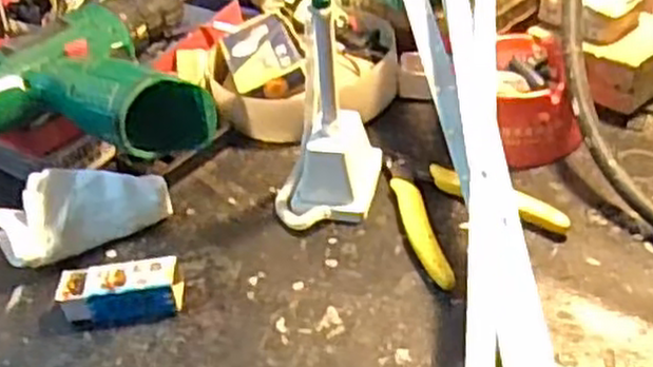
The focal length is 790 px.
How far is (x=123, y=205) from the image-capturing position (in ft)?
1.523

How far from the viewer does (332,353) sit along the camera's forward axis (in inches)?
15.06

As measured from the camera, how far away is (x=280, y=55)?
53.4 centimetres

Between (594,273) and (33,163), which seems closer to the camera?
(594,273)

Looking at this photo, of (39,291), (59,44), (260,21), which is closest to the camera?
(39,291)

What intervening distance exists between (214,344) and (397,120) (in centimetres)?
22.0

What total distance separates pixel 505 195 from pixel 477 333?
89 mm

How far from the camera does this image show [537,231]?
434 mm

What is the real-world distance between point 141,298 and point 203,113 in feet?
0.345

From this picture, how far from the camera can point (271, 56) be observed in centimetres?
53.8

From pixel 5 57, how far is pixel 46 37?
0.032 m

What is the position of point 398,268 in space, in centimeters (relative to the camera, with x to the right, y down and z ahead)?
(3.9, 4.6, 42.4)

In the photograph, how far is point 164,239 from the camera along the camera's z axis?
1.531ft

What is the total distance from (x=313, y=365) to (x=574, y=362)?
0.122m

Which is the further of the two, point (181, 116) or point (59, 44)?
point (59, 44)

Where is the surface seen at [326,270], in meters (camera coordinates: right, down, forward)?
(0.000, 0.047, 0.429)

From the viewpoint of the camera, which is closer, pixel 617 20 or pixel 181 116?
pixel 181 116

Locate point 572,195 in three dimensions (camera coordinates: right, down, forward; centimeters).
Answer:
(14.4, 0.7, 46.0)

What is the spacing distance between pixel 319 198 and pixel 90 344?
0.147 metres

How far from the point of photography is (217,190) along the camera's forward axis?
19.58 inches

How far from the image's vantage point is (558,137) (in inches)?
18.89

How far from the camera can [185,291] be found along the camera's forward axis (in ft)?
1.397

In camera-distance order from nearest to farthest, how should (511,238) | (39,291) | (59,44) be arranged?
(511,238) < (39,291) < (59,44)
